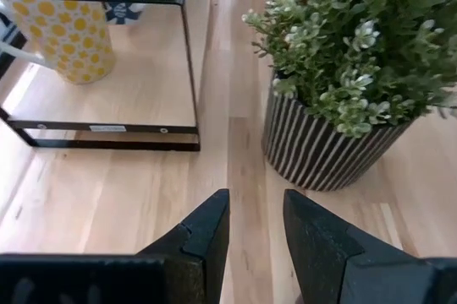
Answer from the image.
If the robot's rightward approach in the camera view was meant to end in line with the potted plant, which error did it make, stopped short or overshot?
Stopped short
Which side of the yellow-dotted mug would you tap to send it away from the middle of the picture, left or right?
Right
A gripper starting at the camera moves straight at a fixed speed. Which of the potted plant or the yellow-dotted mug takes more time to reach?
The yellow-dotted mug
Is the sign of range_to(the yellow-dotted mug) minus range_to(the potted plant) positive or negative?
Positive
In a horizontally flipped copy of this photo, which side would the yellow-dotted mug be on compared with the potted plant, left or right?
Right
